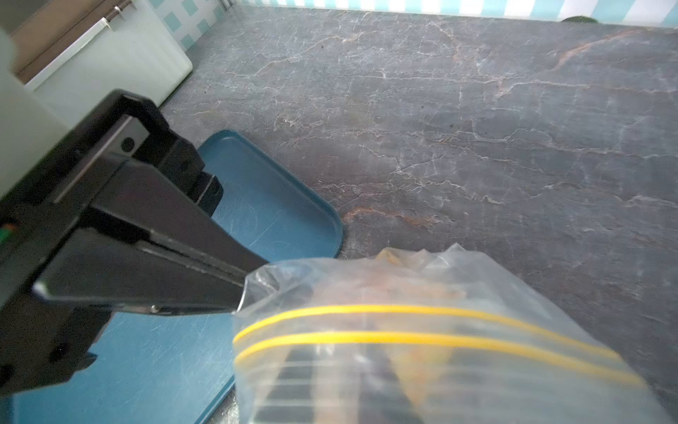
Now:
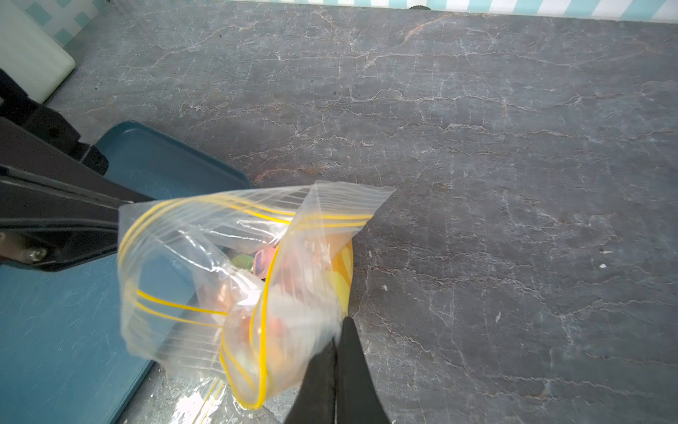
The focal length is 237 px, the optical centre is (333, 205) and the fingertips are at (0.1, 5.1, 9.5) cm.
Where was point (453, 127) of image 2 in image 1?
[642, 201]
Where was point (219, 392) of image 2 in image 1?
out of view
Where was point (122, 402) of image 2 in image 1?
out of view
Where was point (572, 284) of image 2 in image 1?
out of view
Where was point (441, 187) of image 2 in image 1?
[618, 293]
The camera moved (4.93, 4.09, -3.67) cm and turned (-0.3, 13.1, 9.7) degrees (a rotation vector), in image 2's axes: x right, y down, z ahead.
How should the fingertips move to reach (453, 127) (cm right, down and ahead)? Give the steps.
In image 1: (642, 201)
Lens distortion: small
Corrected for the turn = (642, 201) rotated by (0.3, -13.1, -9.7) degrees = (524, 164)
Disparity in x = 524 - 453 = 71 px
Pixels from centre = 524 - 333 = 191 px
Depth = (focal length * move right - pixels from centre * move ahead) / disparity = (237 * 4.93 - 191 * (-3.67)) / 71 = (1168.41 - (-700.97)) / 71 = 1869.38 / 71 = 26.3 cm
Right of the camera ~ 13.3 cm
Down from the camera ~ -8.0 cm
From the fingertips = (right, down, depth) - fingertips = (13.3, -8.0, 26.3) - (0.1, 5.1, 9.5) = (13.2, -13.1, 16.8) cm
Between the fingers? no
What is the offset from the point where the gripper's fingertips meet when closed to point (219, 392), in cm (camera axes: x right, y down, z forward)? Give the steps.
In image 1: out of view, so can't triangulate
Depth ~ 19.6 cm
Right of the camera ~ -9.4 cm
Down from the camera ~ 14.4 cm
From the fingertips = (right, down, depth) - fingertips = (-9.4, 14.4, 19.6) - (0.1, 5.1, 9.5) = (-9.5, 9.3, 10.1) cm
Between the fingers? no
